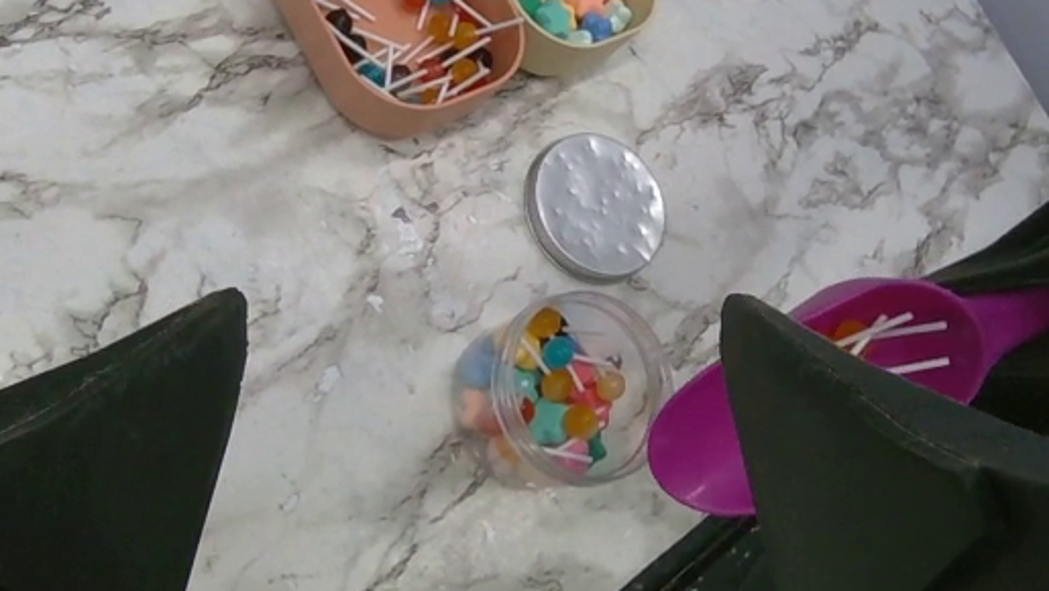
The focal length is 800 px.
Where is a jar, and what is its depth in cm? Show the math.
Position in the image: (559, 390)
Edges: (562, 296), (562, 484)
Size in pixels = 484 - 296 = 188 px
Actual size ≈ 8.2 cm
Distance = focal length * actual size / size in pixels = 800 * 8.2 / 188 = 34.9 cm
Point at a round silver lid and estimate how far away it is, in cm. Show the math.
Position in the image: (595, 206)
Edges: (594, 135), (594, 280)
Size in pixels = 280 - 135 = 145 px
Actual size ≈ 8.3 cm
Distance = focal length * actual size / size in pixels = 800 * 8.3 / 145 = 45.8 cm
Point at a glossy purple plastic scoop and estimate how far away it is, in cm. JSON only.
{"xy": [695, 451], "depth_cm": 25.9}
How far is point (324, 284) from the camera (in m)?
0.367
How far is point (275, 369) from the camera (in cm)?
34.6
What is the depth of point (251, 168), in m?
0.370
